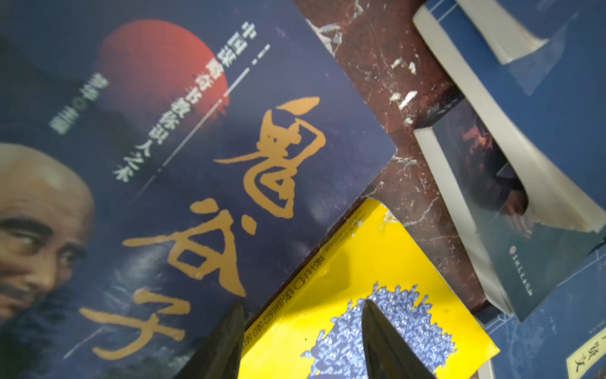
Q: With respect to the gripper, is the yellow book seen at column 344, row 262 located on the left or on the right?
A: Right.
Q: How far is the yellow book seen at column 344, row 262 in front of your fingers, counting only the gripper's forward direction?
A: 17mm.
